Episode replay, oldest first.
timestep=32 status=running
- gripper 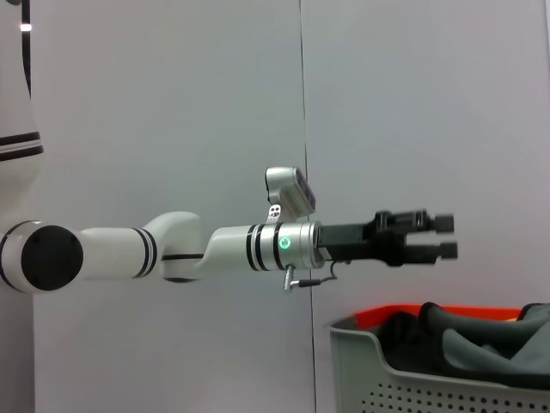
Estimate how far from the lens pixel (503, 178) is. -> 31.7 inches
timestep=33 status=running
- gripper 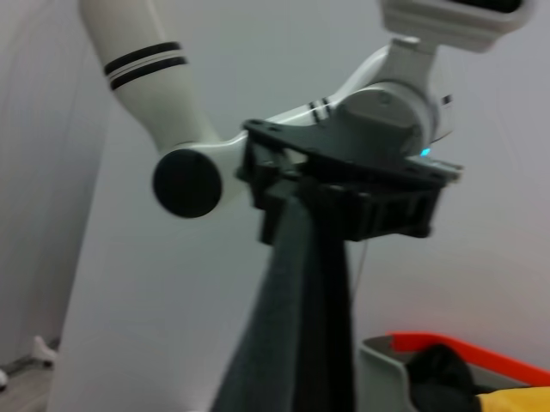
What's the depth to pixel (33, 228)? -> 86.0 inches
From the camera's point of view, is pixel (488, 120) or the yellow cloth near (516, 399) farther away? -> Pixel (488, 120)
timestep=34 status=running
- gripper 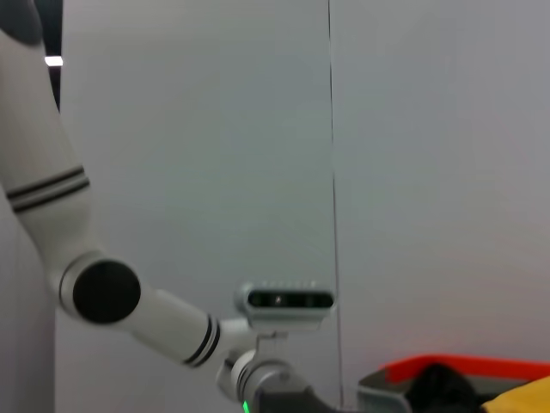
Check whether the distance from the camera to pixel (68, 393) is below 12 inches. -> No
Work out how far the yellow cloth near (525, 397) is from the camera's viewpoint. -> 24.3 inches
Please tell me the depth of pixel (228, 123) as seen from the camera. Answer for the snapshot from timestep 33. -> 30.0 inches
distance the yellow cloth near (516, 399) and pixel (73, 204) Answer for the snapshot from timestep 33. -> 83.3 inches
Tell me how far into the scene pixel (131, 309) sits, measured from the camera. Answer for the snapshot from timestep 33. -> 30.1 inches
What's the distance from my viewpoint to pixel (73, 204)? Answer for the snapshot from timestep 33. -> 92.1 inches
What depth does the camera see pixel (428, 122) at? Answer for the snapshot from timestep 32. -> 32.0 inches
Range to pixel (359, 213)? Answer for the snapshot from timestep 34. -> 30.2 inches
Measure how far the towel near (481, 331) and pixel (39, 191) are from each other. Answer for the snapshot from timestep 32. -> 24.9 inches
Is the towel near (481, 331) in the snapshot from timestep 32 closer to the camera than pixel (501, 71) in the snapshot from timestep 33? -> Yes
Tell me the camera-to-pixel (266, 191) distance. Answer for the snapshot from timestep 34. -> 30.4 inches
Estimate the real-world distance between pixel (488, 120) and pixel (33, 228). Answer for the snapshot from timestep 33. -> 77.4 inches
